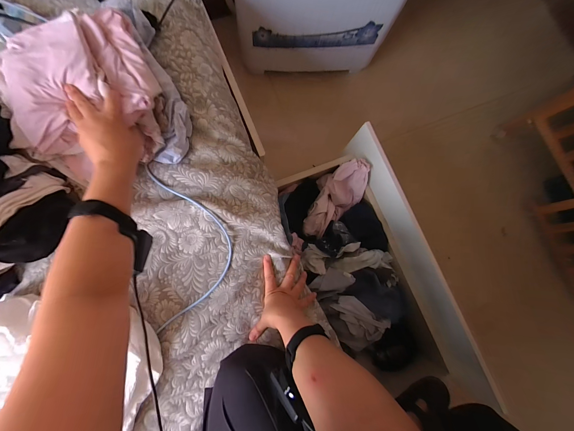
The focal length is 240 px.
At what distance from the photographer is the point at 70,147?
43.5 centimetres

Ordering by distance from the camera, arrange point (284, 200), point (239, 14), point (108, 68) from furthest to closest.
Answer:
point (239, 14) → point (284, 200) → point (108, 68)

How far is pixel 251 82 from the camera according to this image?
114.0 centimetres

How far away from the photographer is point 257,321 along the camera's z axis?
19.52 inches

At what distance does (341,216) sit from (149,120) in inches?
22.64

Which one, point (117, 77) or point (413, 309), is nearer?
point (117, 77)

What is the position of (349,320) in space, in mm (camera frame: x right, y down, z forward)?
(182, 308, 707)

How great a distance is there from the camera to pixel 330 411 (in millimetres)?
238

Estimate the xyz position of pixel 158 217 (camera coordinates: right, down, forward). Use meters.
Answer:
(-0.255, 0.003, 0.480)

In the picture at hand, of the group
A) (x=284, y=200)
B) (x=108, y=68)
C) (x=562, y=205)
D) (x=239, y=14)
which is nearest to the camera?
(x=108, y=68)

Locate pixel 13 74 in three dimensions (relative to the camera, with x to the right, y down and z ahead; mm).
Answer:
(-447, -231, 395)

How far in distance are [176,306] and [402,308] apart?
26.37 inches

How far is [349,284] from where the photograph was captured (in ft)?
2.376

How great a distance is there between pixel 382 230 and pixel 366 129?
12.09 inches

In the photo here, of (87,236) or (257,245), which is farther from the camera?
(257,245)

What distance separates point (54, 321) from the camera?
0.222 meters

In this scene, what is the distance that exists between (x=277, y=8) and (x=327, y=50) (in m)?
0.271

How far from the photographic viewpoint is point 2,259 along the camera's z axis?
1.181 ft

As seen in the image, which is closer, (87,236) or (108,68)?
(87,236)

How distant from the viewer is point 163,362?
0.438m

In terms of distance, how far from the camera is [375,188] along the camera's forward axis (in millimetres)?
751

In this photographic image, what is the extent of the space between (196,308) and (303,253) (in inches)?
14.61

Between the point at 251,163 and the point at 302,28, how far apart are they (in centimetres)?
67.8
